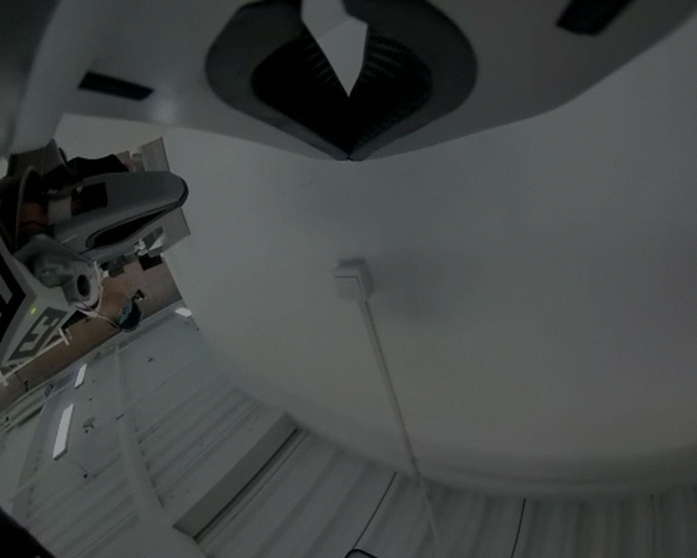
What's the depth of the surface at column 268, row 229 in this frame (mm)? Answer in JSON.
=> {"answer_mm": 665}
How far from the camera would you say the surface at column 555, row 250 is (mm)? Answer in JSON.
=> {"answer_mm": 291}
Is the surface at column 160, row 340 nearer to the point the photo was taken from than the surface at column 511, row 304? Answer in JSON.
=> {"answer": false}
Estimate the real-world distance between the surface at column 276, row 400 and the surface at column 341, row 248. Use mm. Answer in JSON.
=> {"answer_mm": 1385}
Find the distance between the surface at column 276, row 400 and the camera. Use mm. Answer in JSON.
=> {"answer_mm": 1434}
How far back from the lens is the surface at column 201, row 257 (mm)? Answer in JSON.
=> {"answer_mm": 1082}
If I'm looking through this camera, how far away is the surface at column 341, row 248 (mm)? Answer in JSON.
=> {"answer_mm": 540}
